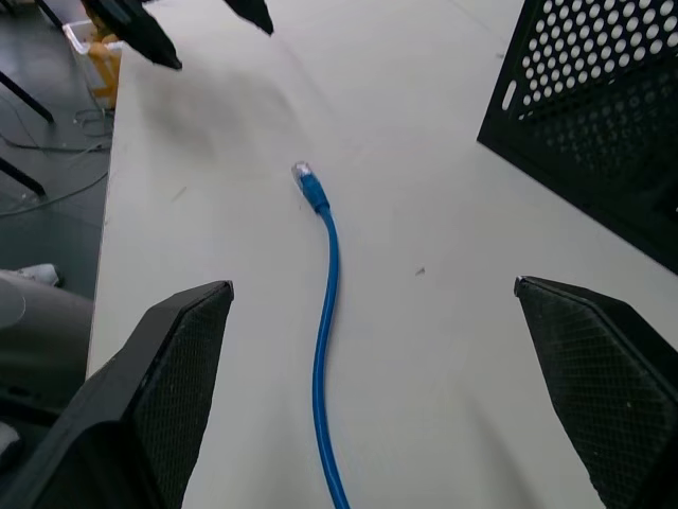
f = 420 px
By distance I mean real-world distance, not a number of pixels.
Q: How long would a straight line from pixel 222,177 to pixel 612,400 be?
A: 24.9 centimetres
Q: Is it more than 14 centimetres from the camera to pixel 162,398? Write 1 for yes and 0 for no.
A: 0
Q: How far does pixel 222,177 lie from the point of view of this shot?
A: 27.4 centimetres
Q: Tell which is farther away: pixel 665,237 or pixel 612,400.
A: Pixel 665,237
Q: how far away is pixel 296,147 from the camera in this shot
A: 29.6 centimetres
